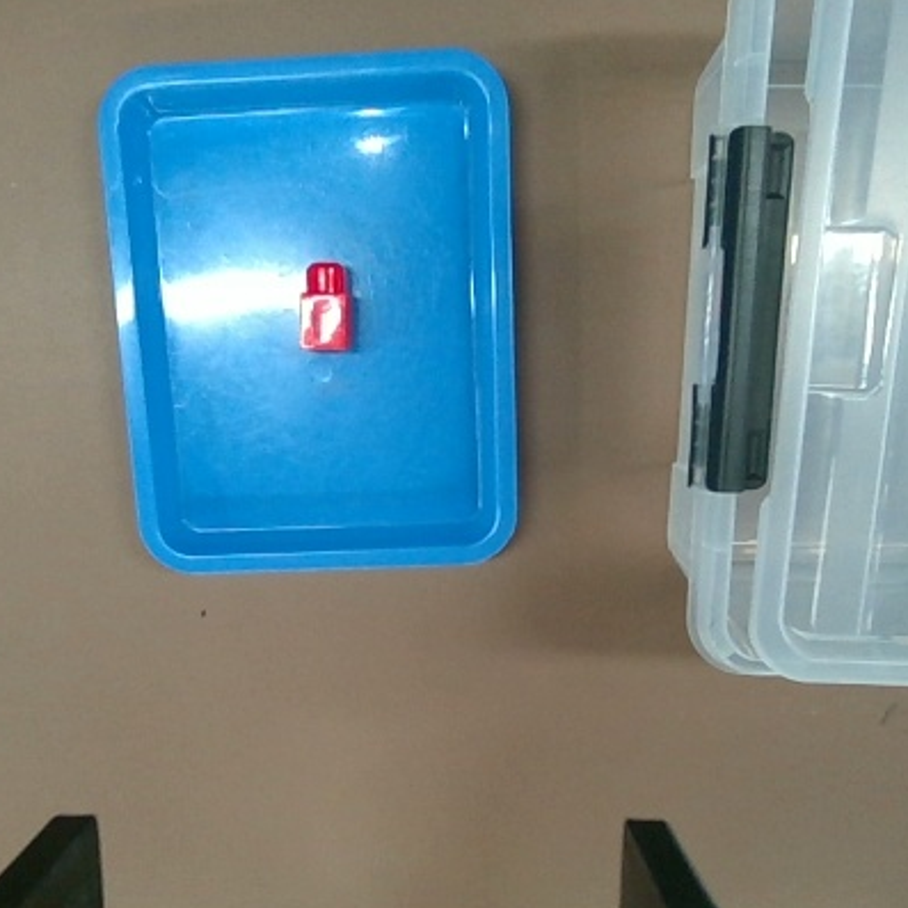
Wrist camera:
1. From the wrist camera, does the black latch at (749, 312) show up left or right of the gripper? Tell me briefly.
Looks like right.
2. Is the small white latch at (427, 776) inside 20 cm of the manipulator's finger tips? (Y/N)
The camera can't see the small white latch from here.
